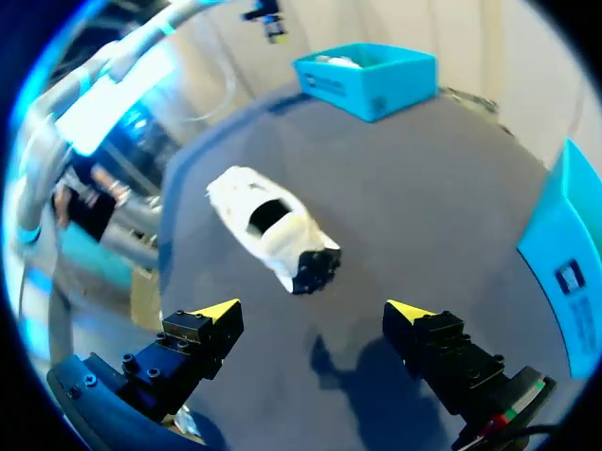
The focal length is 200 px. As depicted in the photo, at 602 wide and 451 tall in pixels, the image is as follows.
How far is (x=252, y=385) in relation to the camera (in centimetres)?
21.6

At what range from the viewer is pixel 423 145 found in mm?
333

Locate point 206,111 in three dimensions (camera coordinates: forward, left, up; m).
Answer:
(1.581, 0.954, 1.129)

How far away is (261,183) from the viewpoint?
10.79 inches

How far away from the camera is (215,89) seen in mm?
1419

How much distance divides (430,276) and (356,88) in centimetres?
40.4

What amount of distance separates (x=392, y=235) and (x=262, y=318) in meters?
0.227

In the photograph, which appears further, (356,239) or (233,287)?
(233,287)

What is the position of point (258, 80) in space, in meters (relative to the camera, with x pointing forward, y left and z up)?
(1.431, 0.409, 1.319)

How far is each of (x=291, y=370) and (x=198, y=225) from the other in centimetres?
36.3

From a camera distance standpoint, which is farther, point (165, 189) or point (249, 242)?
point (165, 189)

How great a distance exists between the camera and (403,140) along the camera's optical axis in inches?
13.98

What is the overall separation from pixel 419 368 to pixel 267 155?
19.26 inches

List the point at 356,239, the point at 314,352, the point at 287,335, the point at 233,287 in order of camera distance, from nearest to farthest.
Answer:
the point at 314,352 → the point at 287,335 → the point at 356,239 → the point at 233,287

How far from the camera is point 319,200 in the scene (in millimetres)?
343

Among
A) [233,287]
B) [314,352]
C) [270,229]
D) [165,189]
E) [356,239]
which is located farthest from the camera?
[165,189]

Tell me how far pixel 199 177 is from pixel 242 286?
0.402 m

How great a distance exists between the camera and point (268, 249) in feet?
0.629

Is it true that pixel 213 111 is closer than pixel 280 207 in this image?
No

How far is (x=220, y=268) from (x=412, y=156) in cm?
42.2

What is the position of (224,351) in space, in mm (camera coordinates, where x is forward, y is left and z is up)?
(84, 41, -66)

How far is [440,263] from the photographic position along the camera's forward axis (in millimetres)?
221

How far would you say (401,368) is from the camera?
174 mm
